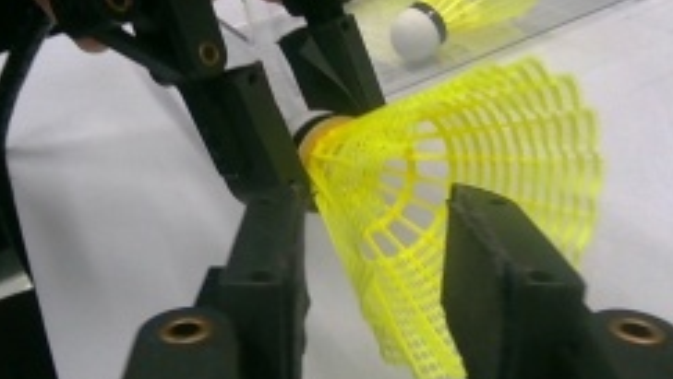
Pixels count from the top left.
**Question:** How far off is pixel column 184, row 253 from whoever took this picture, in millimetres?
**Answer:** The depth is 231 mm.

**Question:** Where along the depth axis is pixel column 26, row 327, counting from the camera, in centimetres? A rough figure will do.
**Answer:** That's 30 cm.

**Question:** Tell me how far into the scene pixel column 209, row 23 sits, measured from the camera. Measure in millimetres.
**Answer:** Roughly 132 mm from the viewpoint.

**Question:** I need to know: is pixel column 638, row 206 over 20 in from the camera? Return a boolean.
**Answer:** false

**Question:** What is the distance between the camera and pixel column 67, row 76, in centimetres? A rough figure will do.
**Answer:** Estimated at 38 cm.

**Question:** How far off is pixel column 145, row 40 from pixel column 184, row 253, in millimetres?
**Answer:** I'd say 118 mm.

